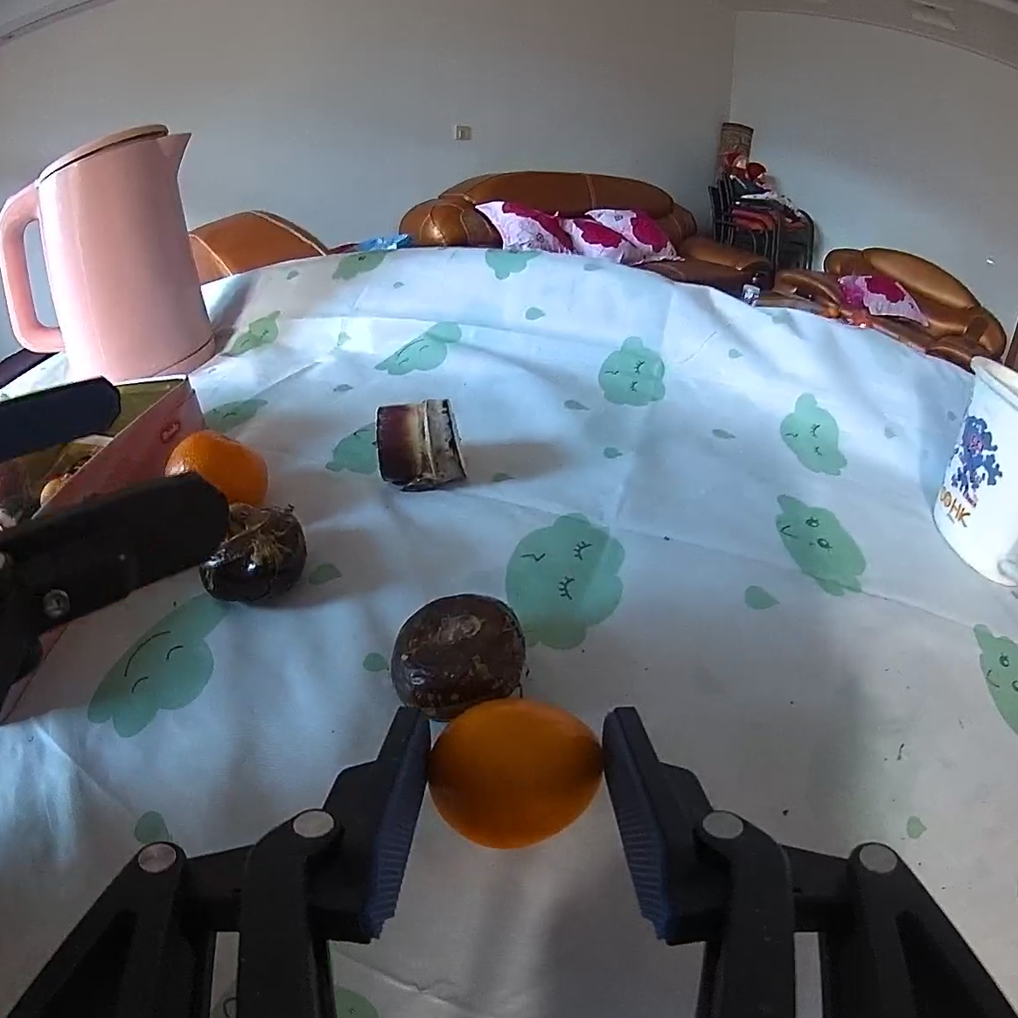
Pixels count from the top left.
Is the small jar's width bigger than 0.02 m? Yes.
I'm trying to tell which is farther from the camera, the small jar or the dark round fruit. The small jar lies farther out.
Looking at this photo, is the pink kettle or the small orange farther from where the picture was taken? I'd go with the pink kettle.
